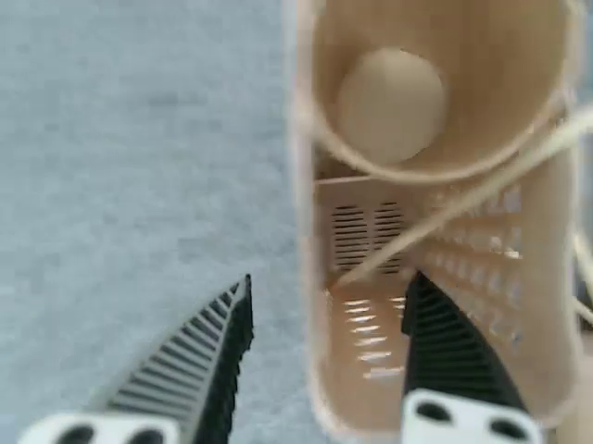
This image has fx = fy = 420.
Prompt: For the surface at column 514, row 429 and the surface at column 97, row 302, whose distance to the camera is larger?
Response: The surface at column 97, row 302.

Prompt: How far into the scene is the surface at column 92, row 114, counting from the camera? A rough figure will do.
Response: Approximately 0.28 m.

Prompt: Check whether the distance from the camera to the surface at column 47, row 132 is below 0.2 m.
Response: No.

Prompt: If you stretched a string from the surface at column 47, row 132 straight to the surface at column 97, row 302, how long would it be? A rough figure will do.
Response: Approximately 0.12 m.

Prompt: the depth at the surface at column 251, row 400? A rough figure will do.
Response: Approximately 0.28 m.

